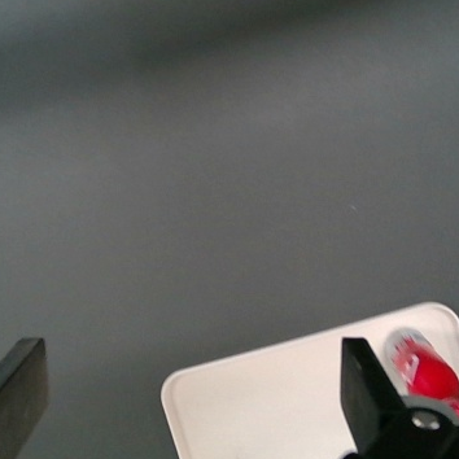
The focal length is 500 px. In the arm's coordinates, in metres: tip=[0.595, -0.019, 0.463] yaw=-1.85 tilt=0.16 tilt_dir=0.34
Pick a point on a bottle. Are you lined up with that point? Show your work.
Bottle: at (425, 372)
Spot straight below the gripper: (250, 218)
Error right in the picture ≈ 0.182 m
Error up in the picture ≈ -0.153 m
Picture right, in the arm's axes = (cos(yaw), sin(yaw)) = (cos(-1.85), sin(-1.85)) = (-0.276, -0.961)
Picture up, in the arm's axes = (-sin(yaw), cos(yaw)) = (0.961, -0.276)
Move = error right × picture right + error up × picture up = 0.182 × (-0.276, -0.961) + (-0.153) × (0.961, -0.276) = (-0.197, -0.133) m
New position = tip + move = (0.595, -0.019) + (-0.197, -0.133) = (0.398, -0.152) m
Length of the move = √((-0.197)² + (-0.133)²) = 0.238 m
Lined up (within 0.02 m)? 0.238 ≥ 0.02, so no
